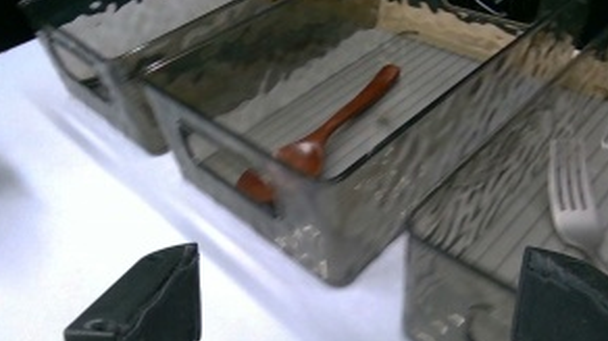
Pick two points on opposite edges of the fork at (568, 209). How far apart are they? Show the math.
Real span ~ 2.4 cm
Edge pixels: (553, 213), (593, 203)
Span in pixels = sqrt((593 - 553)**2 + (213 - 203)**2) = 41 px
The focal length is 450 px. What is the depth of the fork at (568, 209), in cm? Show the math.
Depth = focal length * real span / span in pixels = 450 * 2.4 / 41 = 26.3 cm
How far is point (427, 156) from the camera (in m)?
0.230
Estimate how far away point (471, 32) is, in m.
0.368
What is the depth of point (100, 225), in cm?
29.0
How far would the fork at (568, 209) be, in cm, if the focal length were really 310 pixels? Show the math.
Depth = focal length * real span / span in pixels = 310 * 2.4 / 41 = 18.1 cm
